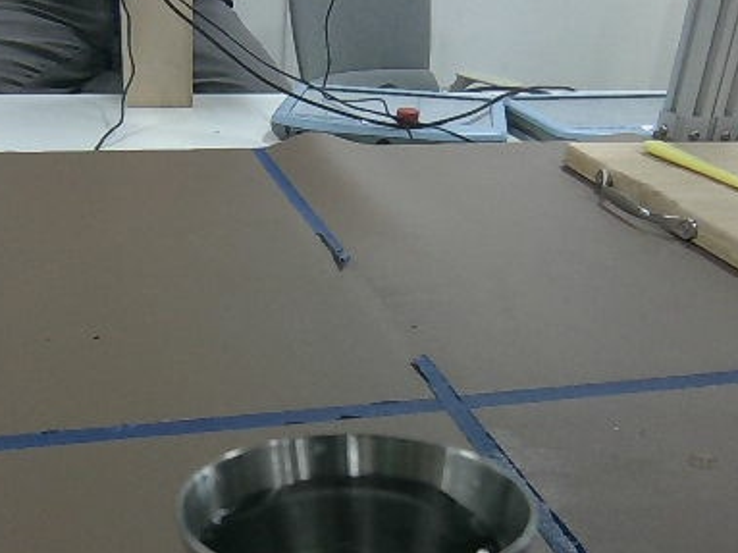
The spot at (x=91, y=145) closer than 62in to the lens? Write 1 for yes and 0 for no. 1
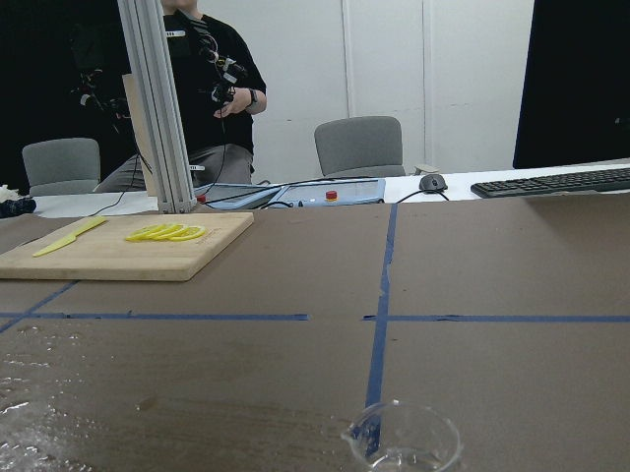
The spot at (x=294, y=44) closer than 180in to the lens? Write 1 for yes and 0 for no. 1
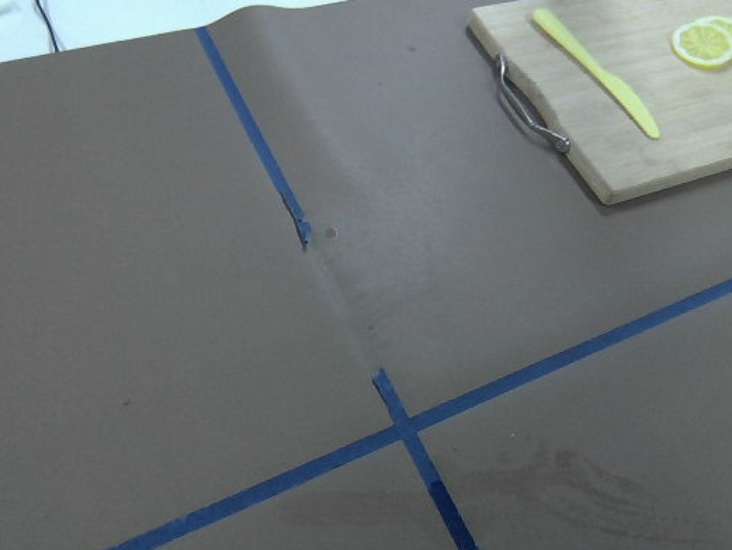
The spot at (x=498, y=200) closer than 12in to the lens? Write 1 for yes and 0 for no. 0
